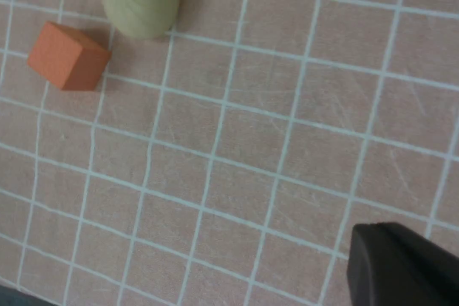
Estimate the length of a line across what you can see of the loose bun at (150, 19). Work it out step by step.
Physical size ≈ 4.6 cm
Endpoints: (108, 19), (176, 19)
Apparent size = 176 − 108 = 68 px
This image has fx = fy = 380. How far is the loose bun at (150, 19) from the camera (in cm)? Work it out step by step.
Depth = focal length × physical size / apparent size = 380 × 4.6 / 68 = 25.7 cm
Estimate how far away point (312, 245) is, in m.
0.265
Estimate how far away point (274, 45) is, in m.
0.263
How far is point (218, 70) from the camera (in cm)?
27.6
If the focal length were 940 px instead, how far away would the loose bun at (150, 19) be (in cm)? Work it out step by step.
Depth = focal length × physical size / apparent size = 940 × 4.6 / 68 = 63.6 cm
